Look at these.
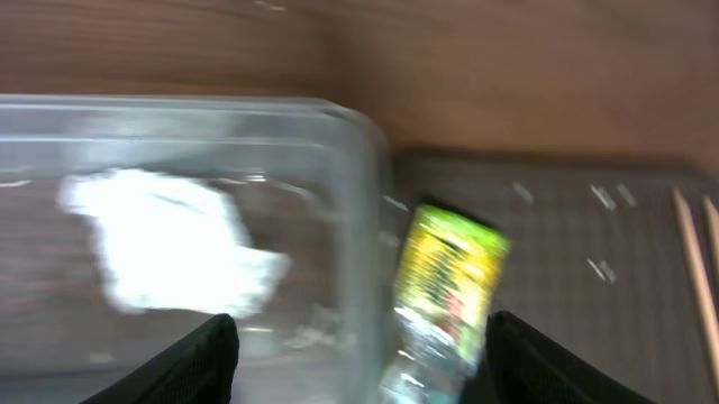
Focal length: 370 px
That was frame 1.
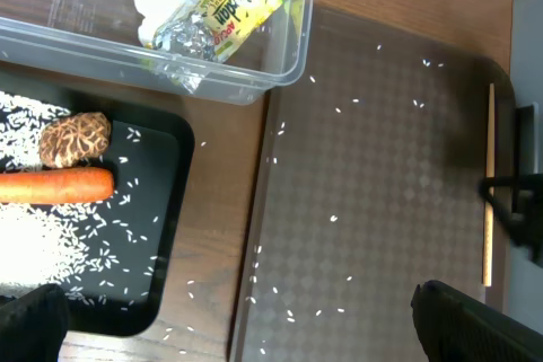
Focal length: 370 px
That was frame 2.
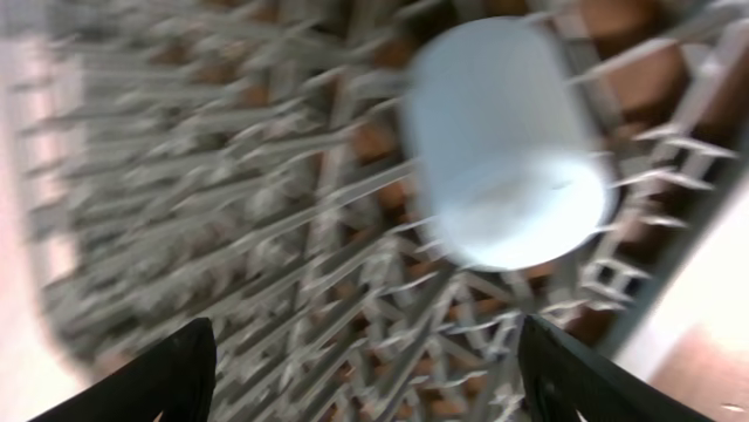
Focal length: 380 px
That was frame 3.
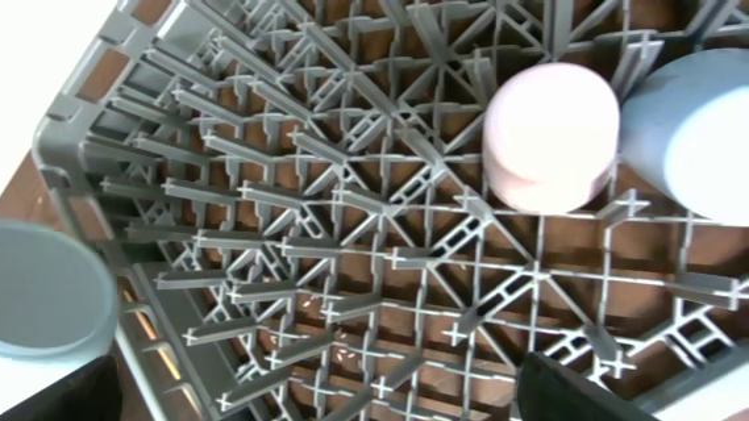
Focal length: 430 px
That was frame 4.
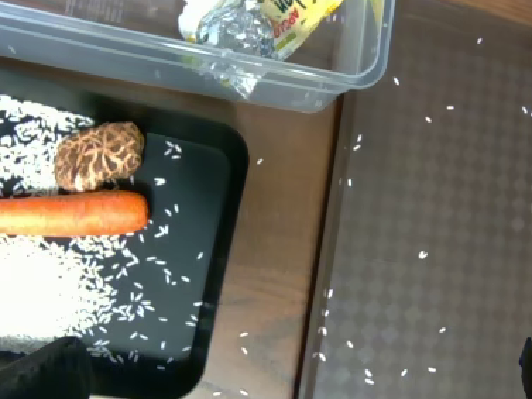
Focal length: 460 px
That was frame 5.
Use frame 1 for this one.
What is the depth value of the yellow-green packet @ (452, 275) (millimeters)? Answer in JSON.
{"result_mm": 234}
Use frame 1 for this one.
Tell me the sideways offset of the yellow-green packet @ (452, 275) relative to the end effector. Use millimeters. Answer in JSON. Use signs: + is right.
{"right_mm": 58}
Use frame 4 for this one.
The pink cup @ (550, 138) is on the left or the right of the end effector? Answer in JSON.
{"result": "right"}
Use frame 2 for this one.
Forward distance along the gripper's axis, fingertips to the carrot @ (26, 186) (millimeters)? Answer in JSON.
{"result_mm": 188}
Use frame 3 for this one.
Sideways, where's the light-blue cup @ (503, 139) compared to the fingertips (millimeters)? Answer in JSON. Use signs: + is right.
{"right_mm": 41}
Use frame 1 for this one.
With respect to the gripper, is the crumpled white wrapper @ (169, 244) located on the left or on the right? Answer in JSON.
{"result": "left"}
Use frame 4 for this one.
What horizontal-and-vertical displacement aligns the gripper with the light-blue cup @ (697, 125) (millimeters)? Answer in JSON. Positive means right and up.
{"right_mm": 152, "up_mm": 40}
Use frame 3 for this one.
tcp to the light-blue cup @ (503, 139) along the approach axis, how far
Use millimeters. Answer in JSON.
{"result_mm": 45}
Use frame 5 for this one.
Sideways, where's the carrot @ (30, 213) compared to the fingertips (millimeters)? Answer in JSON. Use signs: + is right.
{"right_mm": -179}
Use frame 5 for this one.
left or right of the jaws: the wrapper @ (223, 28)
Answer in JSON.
{"result": "left"}
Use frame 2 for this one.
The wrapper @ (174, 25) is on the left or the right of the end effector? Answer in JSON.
{"result": "left"}
